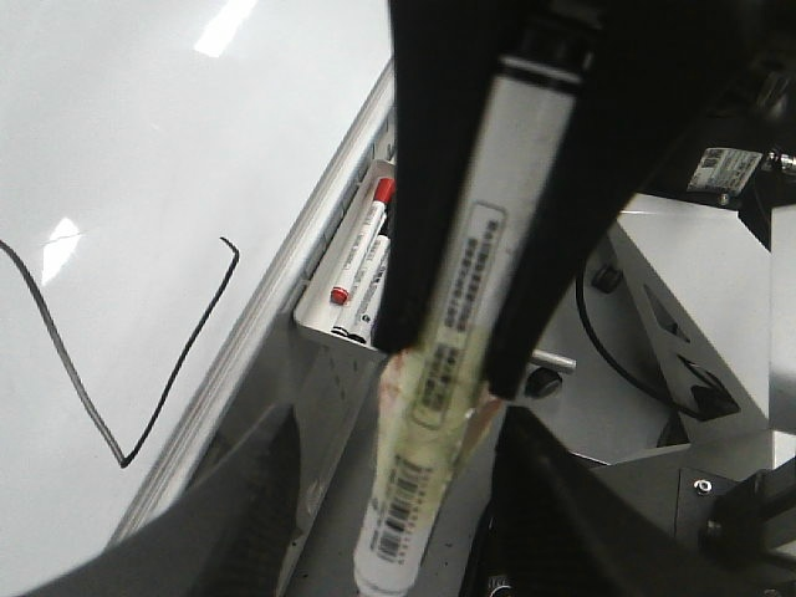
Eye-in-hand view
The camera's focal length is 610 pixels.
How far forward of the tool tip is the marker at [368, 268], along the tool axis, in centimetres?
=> 42
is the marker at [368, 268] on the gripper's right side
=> no
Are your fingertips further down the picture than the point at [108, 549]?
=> no
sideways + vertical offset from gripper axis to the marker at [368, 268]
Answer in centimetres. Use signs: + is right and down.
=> (-2, 12)
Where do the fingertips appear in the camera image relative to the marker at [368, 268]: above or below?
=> below
